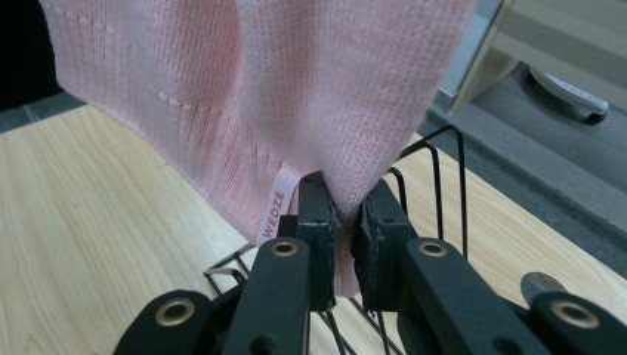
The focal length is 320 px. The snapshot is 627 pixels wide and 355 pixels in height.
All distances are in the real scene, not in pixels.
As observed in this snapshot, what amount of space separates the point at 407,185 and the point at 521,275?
15.0 cm

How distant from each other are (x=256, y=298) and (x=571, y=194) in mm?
1484

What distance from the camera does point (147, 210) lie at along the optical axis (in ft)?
1.142

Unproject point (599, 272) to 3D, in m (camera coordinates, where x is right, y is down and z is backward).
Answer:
(0.304, 0.101, -0.338)

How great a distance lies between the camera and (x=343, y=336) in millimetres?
281

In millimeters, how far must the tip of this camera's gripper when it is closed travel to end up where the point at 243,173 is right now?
61

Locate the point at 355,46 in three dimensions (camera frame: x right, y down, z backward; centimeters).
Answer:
(1.0, -3.0, -7.3)

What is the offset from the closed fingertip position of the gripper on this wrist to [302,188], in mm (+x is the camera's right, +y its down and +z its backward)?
(-12, -3, 15)

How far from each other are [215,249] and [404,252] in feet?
0.937

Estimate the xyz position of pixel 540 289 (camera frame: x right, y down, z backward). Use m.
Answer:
(0.231, 0.113, -0.323)

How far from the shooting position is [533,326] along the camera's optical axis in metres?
0.056

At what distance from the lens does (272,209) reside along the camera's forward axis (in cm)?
14.6

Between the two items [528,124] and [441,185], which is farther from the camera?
[528,124]

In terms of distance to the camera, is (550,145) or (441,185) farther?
(550,145)

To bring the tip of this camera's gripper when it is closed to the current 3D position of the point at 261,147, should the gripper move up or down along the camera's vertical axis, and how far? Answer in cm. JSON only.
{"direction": "up", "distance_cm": 1.9}

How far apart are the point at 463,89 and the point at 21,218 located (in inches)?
56.89

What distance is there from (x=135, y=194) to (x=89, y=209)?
0.153ft

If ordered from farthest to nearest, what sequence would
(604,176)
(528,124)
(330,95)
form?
1. (528,124)
2. (604,176)
3. (330,95)

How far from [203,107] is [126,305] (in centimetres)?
23.7

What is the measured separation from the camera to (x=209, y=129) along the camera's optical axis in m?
0.150

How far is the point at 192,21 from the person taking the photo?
0.110m

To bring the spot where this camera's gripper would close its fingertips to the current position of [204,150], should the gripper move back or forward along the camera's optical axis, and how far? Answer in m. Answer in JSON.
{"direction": "forward", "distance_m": 0.045}

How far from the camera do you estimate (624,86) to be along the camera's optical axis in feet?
3.198

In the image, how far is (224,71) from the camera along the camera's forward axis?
12.9 centimetres

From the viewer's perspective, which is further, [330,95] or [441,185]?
[441,185]

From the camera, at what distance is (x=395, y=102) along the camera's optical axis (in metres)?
0.074

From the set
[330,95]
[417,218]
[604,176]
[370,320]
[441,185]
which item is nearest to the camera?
[330,95]
